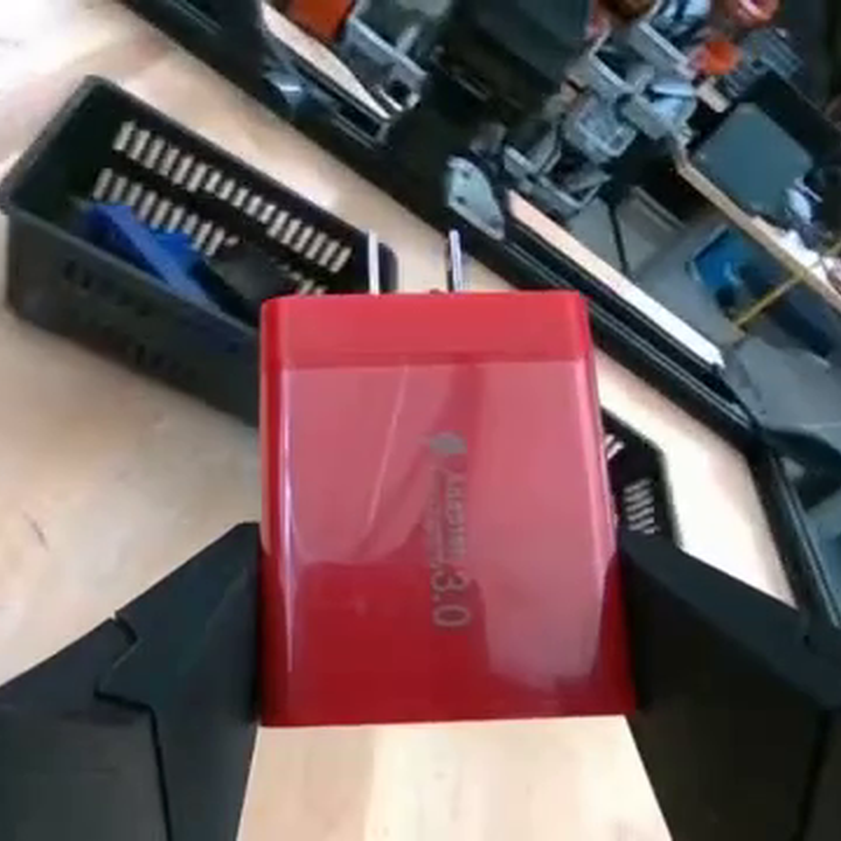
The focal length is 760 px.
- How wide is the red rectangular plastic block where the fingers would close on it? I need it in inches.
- about 1.6 inches
